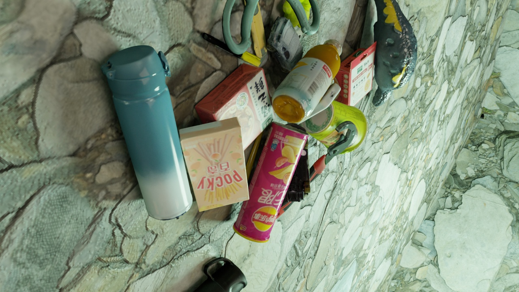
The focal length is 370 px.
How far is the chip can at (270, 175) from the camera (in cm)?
67.1
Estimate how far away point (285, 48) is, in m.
0.601
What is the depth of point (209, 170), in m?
0.540
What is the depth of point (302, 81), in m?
0.593
